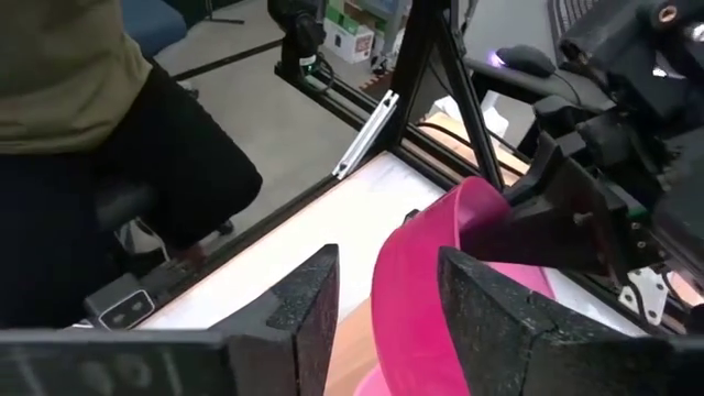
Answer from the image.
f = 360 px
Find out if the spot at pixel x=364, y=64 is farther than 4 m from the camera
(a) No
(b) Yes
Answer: (a) No
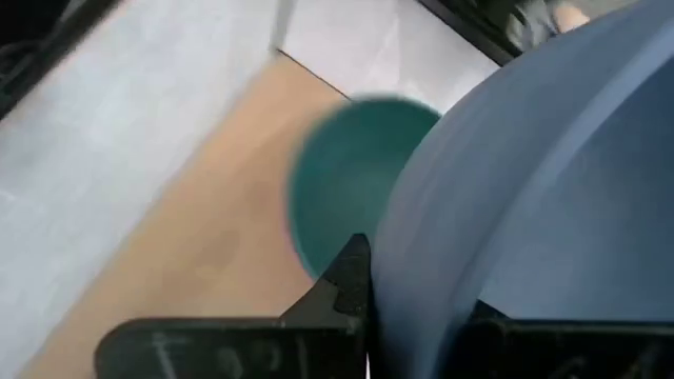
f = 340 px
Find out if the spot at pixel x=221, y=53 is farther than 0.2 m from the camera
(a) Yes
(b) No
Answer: (a) Yes
